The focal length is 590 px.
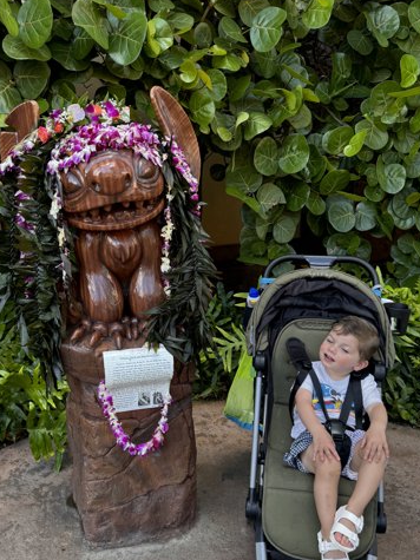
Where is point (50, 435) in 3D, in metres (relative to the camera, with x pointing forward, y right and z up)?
(3.07, -0.84, -0.82)

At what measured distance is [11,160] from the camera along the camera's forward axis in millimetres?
2342

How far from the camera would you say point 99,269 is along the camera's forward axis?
2409 mm

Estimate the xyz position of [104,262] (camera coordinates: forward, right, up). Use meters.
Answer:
(2.40, -0.43, 0.07)

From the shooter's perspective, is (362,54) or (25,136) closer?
(25,136)

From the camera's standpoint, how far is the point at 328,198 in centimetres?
400

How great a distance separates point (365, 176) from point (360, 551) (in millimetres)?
2713

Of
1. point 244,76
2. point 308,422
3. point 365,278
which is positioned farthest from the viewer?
point 365,278

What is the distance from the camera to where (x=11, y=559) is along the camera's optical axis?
8.50ft

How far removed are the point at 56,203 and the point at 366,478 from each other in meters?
1.55

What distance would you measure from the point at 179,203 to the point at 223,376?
6.77 ft

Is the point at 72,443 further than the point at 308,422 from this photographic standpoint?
Yes

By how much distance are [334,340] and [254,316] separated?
42cm

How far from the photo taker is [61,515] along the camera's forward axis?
2885 millimetres

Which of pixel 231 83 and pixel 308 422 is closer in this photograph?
pixel 308 422

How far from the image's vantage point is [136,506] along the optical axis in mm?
2644

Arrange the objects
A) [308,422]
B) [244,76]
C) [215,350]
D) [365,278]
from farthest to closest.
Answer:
[365,278] → [244,76] → [215,350] → [308,422]

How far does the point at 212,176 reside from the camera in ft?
14.7

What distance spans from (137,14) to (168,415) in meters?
1.88

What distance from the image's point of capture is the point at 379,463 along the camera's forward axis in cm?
218

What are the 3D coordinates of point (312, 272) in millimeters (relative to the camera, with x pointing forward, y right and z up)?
(2689, 464, 31)

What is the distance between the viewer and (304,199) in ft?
12.6

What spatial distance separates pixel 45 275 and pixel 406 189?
2.62m
